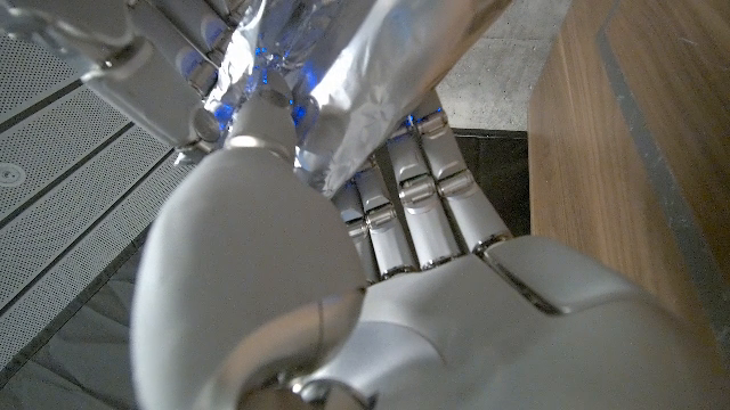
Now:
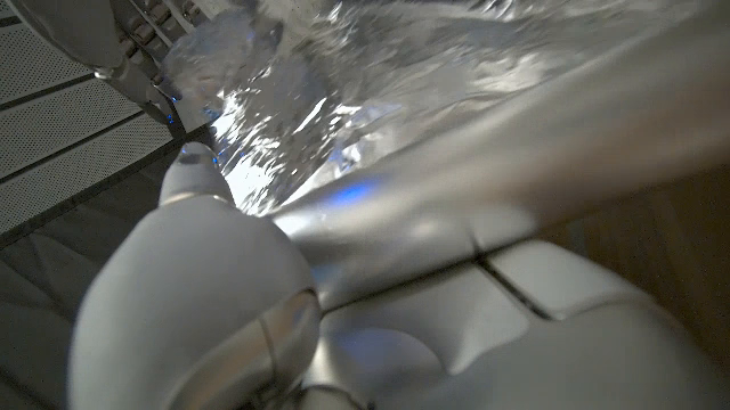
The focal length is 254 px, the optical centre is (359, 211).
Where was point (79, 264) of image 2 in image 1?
hidden
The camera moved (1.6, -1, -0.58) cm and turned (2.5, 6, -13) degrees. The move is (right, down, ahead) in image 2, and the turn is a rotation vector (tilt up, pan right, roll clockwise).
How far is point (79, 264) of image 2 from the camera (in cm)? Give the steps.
In image 1: hidden, so can't triangulate
Depth ≈ 46.1 cm
